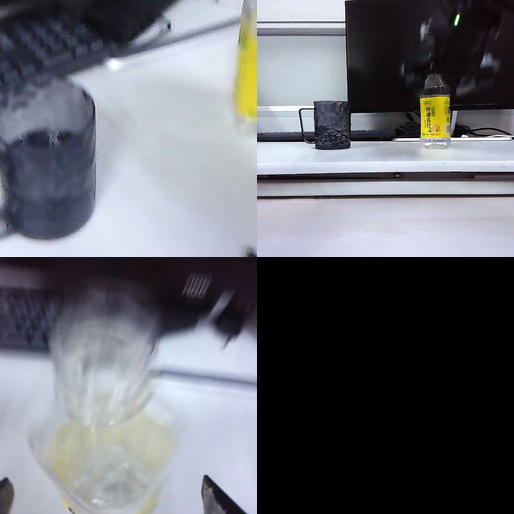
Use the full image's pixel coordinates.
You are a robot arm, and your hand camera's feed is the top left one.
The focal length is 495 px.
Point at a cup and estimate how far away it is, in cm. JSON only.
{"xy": [43, 156], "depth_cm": 32.1}
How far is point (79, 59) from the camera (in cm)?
52.6
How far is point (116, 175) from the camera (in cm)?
42.3
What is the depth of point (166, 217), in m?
0.39
